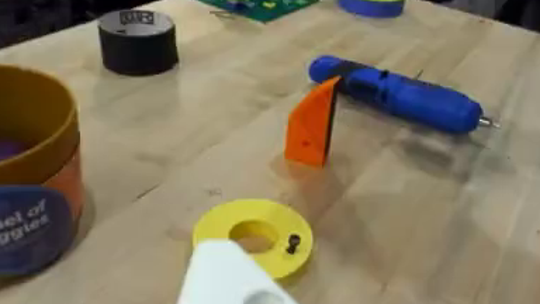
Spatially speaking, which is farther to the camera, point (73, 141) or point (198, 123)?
point (198, 123)

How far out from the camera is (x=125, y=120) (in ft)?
1.75

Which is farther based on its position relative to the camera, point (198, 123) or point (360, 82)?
point (360, 82)

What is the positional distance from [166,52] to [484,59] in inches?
17.95

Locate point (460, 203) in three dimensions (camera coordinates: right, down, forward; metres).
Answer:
(0.175, 0.047, 0.452)

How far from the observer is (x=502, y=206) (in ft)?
1.48

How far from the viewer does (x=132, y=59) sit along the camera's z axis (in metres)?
0.60

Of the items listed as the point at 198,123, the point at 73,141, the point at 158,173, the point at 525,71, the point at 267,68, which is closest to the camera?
the point at 73,141

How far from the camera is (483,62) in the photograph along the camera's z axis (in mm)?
738

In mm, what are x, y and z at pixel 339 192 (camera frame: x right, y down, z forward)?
(63, 36, 456)

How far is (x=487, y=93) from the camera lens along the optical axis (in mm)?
651

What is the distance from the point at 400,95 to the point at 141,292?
1.129 feet

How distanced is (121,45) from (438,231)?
1.310 ft

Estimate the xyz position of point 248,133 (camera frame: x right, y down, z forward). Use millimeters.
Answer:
(-21, -19, 528)

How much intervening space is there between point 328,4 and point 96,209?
60.3 cm

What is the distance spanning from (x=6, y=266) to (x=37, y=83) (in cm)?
13.2

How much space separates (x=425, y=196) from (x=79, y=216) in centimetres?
28.8

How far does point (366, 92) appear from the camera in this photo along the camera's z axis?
578 mm

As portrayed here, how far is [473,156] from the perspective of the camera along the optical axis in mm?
517

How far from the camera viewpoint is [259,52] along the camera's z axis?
69.9 cm

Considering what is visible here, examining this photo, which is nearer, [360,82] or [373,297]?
[373,297]

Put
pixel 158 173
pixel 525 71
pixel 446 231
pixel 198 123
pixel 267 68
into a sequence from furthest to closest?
pixel 525 71
pixel 267 68
pixel 198 123
pixel 158 173
pixel 446 231

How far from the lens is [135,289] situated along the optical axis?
35.3cm
